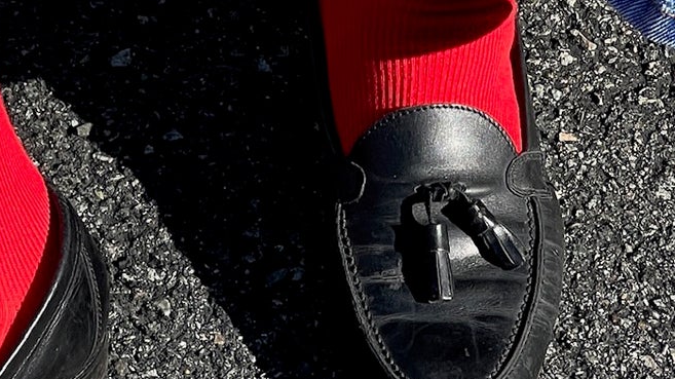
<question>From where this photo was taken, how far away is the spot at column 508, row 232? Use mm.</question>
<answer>Approx. 945 millimeters</answer>
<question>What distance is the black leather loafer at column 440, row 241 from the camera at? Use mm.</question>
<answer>Approx. 933 millimeters</answer>
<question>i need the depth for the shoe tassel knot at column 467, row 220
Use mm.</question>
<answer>Approx. 944 millimeters</answer>
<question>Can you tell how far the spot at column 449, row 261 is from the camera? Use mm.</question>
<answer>Approx. 939 millimeters</answer>
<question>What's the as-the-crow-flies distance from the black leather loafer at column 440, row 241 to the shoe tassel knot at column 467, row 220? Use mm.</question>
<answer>Approx. 18 millimeters</answer>
